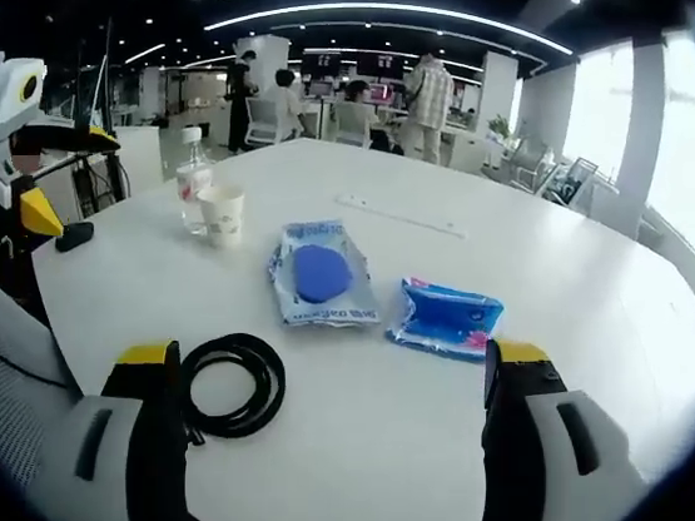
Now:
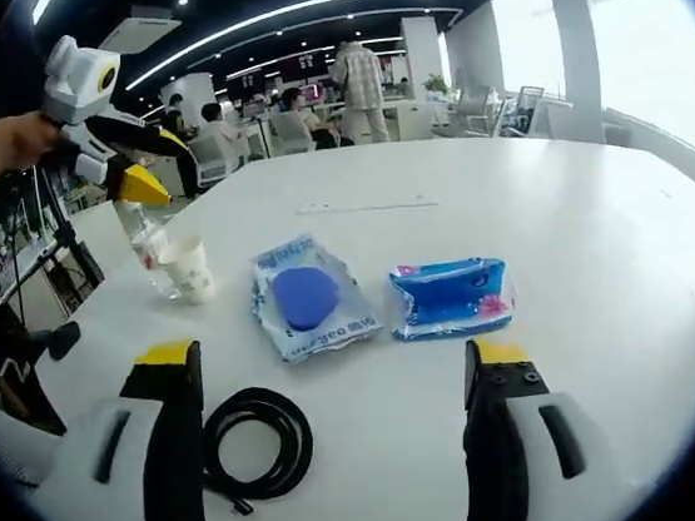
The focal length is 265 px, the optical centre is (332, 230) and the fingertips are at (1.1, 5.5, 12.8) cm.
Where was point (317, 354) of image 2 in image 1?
[316, 325]
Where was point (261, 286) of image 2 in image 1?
[283, 251]
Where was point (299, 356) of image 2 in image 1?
[299, 321]
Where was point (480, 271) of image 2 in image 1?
[480, 306]
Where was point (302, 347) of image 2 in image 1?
[304, 314]
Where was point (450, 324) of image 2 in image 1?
[437, 343]
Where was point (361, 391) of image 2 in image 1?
[342, 370]
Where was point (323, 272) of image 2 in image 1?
[343, 258]
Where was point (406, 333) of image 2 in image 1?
[397, 336]
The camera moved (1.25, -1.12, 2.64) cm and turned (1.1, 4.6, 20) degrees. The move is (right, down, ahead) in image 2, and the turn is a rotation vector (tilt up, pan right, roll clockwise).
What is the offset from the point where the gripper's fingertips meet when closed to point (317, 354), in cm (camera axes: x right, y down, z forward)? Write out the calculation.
Same point in image 1: (316, 325)
Lens distortion: too large to triangulate
Depth ~ 25.0 cm
Right of the camera ~ -1.5 cm
Down from the camera ~ 12.8 cm
Offset = (right, down, depth) - fingertips = (-1.5, 12.8, 25.0) - (1.1, 5.5, 12.8) = (-2.6, 7.3, 12.2) cm
Between the fingers? no
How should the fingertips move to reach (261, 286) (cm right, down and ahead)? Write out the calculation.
Same point in image 1: (283, 251)
Lens distortion: too large to triangulate
Depth ~ 34.7 cm
Right of the camera ~ -9.8 cm
Down from the camera ~ 7.7 cm
Offset = (right, down, depth) - fingertips = (-9.8, 7.7, 34.7) - (1.1, 5.5, 12.8) = (-10.9, 2.2, 21.9) cm
Between the fingers? no
